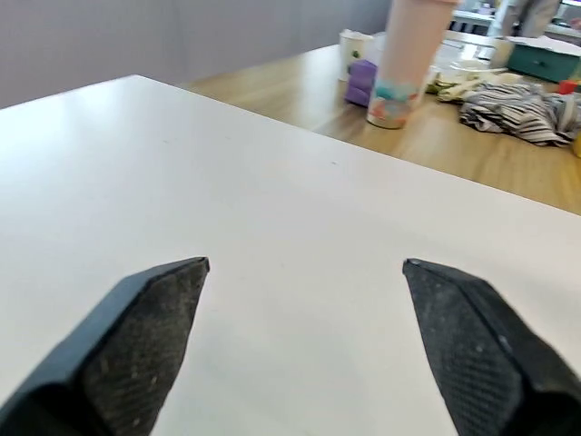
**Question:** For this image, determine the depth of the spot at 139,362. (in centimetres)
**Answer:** It's about 6.3 centimetres away.

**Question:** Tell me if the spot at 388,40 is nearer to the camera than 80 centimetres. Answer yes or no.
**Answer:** Yes

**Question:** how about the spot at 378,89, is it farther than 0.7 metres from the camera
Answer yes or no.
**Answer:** No

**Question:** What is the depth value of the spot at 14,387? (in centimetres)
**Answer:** Its depth is about 13.6 centimetres.

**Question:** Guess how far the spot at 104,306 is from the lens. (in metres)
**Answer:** 0.061 metres or so.

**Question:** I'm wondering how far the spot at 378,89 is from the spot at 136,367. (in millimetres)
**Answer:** 478 millimetres or so.

